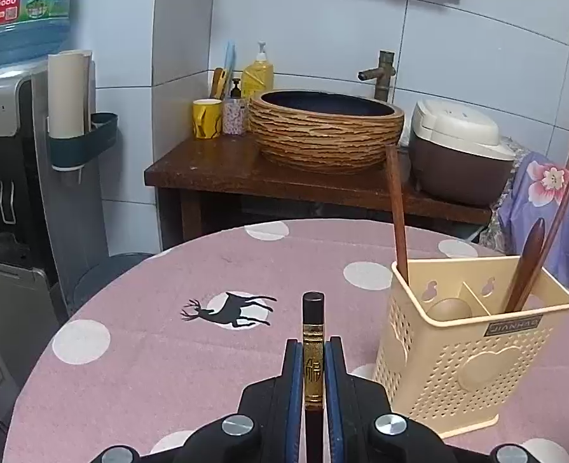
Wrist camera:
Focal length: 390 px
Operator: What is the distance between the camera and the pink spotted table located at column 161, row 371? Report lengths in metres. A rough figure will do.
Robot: I'd estimate 0.36 m.
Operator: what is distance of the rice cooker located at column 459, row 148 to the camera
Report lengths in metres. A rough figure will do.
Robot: I'd estimate 0.71 m.
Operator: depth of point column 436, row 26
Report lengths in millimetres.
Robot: It's roughly 1018 mm from the lens.
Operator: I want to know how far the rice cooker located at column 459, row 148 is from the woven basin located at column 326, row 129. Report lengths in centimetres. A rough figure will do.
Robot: roughly 28 cm
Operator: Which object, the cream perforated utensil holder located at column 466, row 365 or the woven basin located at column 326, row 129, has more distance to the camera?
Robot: It would be the woven basin.
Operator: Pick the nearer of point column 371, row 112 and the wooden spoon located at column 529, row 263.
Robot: The wooden spoon located at column 529, row 263 is nearer.
